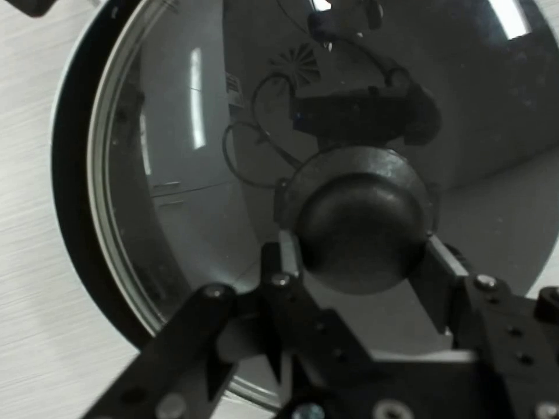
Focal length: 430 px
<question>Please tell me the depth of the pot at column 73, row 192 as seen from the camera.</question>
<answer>7.8 inches</answer>
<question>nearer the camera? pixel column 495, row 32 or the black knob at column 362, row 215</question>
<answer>the black knob at column 362, row 215</answer>
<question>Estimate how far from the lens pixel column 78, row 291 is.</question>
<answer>12.5 inches</answer>
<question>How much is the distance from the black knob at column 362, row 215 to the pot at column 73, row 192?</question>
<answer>5.3 inches</answer>
